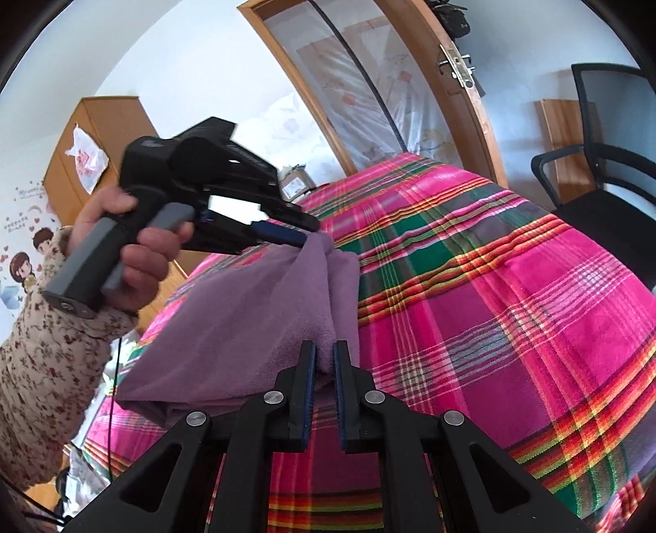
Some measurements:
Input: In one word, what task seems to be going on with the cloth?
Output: Folding
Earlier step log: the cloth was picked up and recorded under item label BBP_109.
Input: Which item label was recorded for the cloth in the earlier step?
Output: Item label BBP_109
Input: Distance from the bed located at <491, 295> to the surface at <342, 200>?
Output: 401 millimetres
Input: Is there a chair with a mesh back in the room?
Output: Yes, a black chair with a mesh back is on the right.
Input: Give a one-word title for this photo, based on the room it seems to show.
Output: Bedroom
